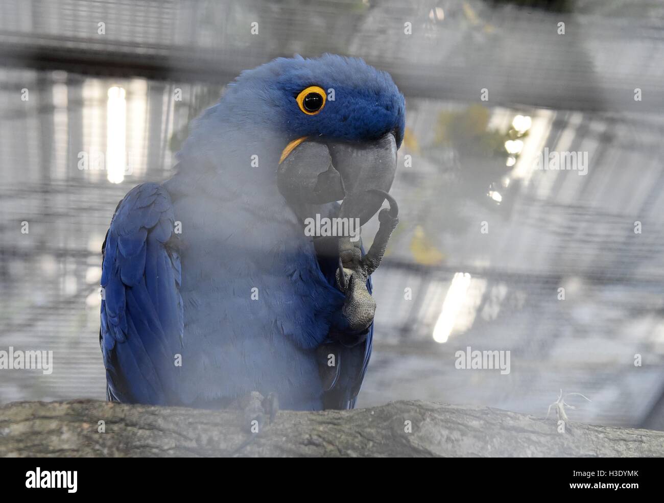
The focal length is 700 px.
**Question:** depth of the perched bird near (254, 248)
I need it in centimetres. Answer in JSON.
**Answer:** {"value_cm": 55.1}

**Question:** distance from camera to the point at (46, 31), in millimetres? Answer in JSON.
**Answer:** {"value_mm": 628}

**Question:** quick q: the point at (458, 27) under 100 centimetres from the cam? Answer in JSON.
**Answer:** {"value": true}

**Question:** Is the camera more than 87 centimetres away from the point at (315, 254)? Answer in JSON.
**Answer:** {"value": false}

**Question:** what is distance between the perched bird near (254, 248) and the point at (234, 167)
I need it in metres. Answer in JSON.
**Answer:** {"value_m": 0.065}

